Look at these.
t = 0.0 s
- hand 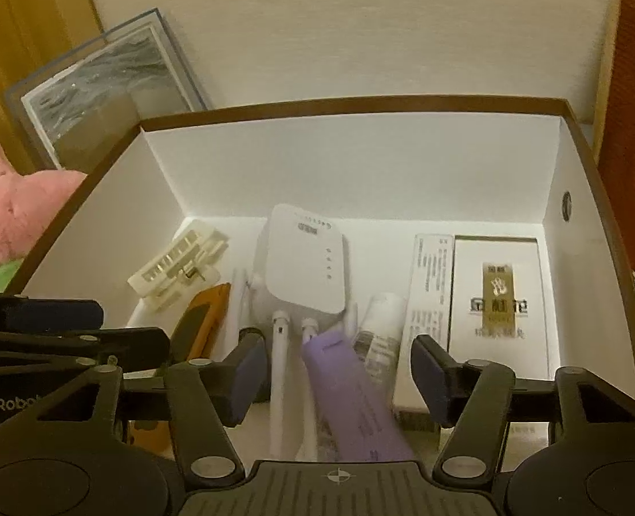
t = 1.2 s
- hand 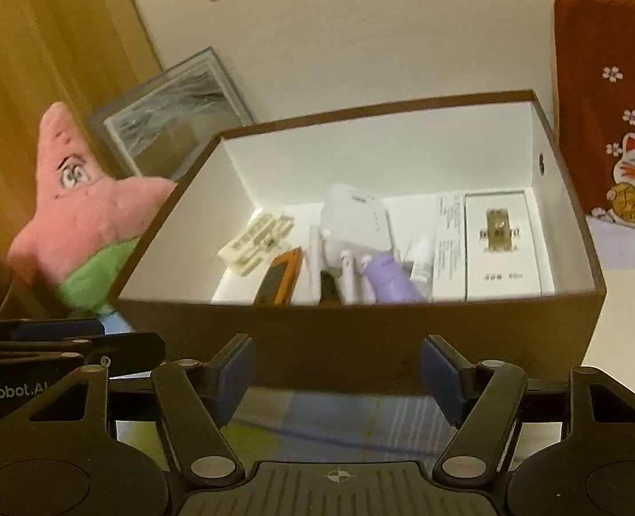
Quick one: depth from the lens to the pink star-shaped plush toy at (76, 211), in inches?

16.0

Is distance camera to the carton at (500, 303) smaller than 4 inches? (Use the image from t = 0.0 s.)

no

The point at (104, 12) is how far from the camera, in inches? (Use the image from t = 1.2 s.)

20.1

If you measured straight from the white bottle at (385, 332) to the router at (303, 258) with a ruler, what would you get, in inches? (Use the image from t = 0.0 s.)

3.0

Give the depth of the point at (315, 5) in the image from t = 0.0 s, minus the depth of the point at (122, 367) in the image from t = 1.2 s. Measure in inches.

9.3

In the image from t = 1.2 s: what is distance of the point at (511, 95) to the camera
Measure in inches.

13.8

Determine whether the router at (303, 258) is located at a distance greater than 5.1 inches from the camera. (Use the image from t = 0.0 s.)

yes

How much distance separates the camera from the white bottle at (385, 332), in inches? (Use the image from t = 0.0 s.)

10.1

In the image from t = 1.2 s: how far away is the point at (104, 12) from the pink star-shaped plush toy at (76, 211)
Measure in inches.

13.4

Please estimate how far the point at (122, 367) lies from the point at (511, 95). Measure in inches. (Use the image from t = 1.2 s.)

14.8

